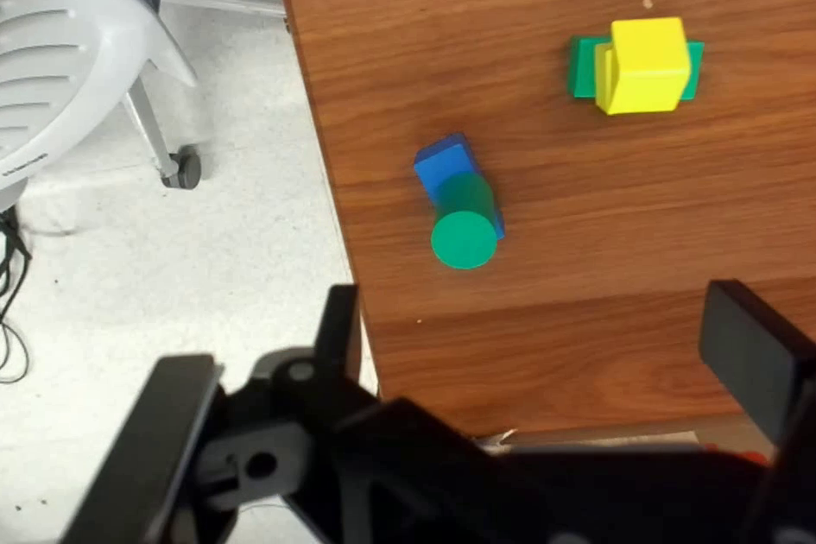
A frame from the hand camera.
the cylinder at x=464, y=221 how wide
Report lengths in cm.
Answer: 2.5
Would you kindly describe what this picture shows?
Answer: The picture looks down past a black gripper at blue, green and yellow blocks arranged in two stacks, with part of a pale wheeled chair on the floor to the left.
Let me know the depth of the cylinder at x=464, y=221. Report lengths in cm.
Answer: 28.0
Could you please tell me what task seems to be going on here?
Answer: A robot or hand-held gripper seems to be stacking or picking up coloured blocks.
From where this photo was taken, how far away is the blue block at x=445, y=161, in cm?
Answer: 33.6
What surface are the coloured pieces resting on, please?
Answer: A brown wood-grain tabletop.
